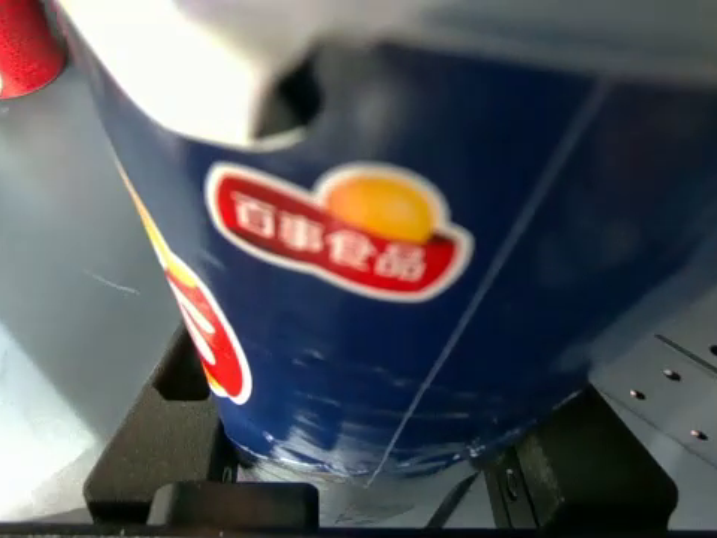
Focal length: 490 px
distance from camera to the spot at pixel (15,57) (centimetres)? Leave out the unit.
30.3
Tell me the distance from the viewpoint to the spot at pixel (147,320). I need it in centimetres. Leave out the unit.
24.1
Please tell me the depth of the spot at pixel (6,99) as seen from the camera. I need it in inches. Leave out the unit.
13.3
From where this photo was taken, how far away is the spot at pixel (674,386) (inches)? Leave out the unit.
7.9
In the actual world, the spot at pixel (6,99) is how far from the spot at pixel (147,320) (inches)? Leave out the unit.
9.2
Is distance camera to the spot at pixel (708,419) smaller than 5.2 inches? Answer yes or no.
No
